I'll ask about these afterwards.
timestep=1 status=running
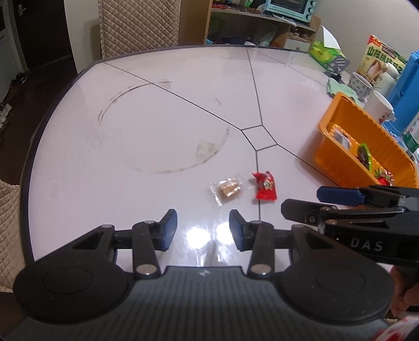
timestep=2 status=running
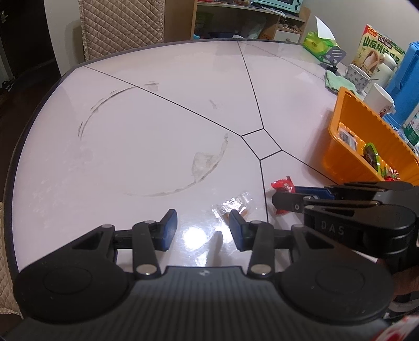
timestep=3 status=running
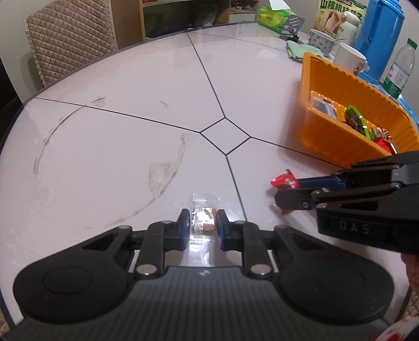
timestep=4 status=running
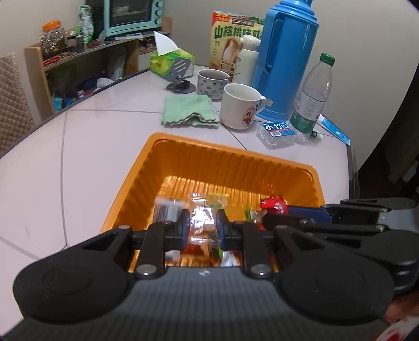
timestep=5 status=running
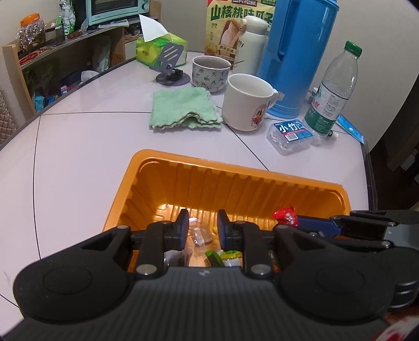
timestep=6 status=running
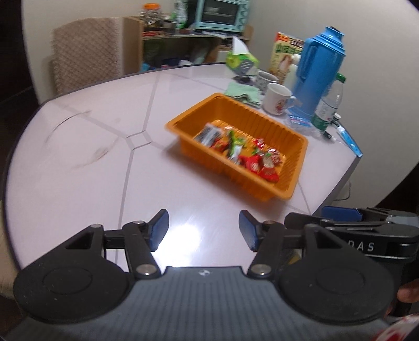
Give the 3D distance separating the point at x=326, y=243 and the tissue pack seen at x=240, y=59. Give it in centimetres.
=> About 84.1 cm.
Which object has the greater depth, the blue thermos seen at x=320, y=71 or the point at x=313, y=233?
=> The blue thermos seen at x=320, y=71.
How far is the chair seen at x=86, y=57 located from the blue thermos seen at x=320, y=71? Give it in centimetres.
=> About 122.6 cm.
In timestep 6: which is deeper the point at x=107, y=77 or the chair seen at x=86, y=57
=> The point at x=107, y=77.
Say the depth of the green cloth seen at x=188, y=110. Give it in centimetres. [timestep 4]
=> About 42.7 cm.
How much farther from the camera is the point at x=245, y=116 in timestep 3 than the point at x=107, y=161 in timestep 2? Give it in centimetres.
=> 3.9 cm.
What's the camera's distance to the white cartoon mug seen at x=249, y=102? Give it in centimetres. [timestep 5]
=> About 29.8 cm.
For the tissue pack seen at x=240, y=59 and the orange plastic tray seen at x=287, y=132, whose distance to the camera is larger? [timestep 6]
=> The tissue pack.
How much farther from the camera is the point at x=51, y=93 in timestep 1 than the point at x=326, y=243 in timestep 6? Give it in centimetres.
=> 136.0 cm.
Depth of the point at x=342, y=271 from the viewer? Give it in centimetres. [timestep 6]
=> About 4.8 cm.
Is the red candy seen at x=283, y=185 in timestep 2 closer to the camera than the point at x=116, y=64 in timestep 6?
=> Yes.
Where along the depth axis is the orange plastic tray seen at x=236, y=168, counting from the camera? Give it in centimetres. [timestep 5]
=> About 21.3 cm.
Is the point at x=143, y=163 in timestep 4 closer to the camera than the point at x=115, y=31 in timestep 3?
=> Yes.
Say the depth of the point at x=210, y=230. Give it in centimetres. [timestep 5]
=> About 22.9 cm.
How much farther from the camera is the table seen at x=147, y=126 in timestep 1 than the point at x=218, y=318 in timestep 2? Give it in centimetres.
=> 24.7 cm.
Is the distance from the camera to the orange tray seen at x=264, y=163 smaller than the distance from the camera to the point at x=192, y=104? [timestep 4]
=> Yes.
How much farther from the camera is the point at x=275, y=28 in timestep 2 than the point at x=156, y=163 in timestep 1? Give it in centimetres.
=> 72.1 cm.
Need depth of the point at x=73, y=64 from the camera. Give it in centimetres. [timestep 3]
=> About 71.3 cm.
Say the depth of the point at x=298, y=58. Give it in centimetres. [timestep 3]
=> About 38.7 cm.
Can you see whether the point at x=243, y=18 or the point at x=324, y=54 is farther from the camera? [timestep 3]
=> The point at x=243, y=18.
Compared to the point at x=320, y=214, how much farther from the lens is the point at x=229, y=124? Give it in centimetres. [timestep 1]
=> About 17.9 cm.
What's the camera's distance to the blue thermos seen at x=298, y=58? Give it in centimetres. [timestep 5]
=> About 30.4 cm.
